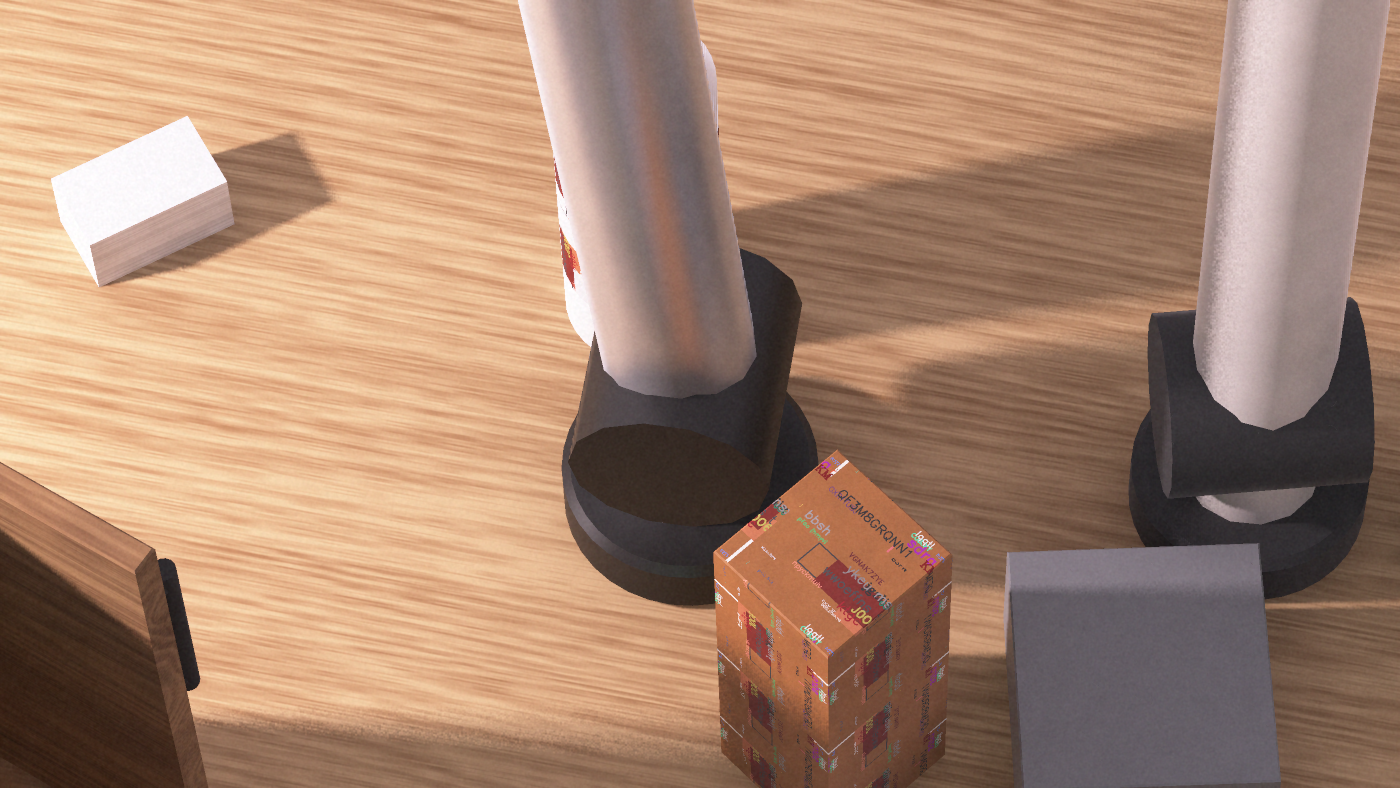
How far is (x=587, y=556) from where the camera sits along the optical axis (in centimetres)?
256.1

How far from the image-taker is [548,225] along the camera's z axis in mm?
2661

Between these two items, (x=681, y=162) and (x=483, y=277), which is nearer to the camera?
(x=681, y=162)

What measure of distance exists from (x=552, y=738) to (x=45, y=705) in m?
0.24

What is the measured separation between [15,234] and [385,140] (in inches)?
7.28

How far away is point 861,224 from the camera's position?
2657 millimetres

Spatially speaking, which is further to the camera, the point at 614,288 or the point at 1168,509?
the point at 1168,509

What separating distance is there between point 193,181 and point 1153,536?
489 millimetres

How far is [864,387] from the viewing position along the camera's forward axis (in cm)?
261.1

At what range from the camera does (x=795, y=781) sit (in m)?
2.46

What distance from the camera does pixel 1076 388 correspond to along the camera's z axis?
2.61 m

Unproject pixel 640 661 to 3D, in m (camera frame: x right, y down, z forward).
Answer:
(-0.027, 0.123, 2.540)

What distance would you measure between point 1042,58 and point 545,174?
0.25 metres

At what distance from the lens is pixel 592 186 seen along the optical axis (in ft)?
7.54

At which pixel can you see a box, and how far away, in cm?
(833,638), 232.8 cm

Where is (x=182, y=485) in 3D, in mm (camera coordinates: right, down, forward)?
(-243, 43, 2593)

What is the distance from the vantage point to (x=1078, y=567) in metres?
2.49

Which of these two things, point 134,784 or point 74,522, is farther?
point 134,784
